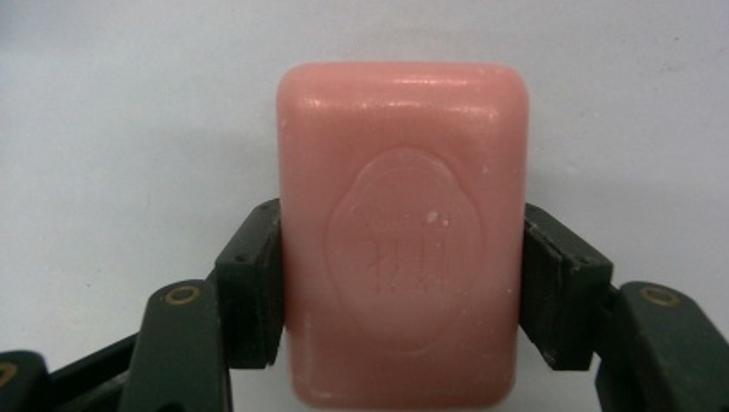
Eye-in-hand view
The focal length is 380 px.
camera range to the pink soap bar at (400,231)	7 cm
point (100,321) vs point (502,287) depth delta	4 cm
point (640,28) depth (from camera)	9 cm
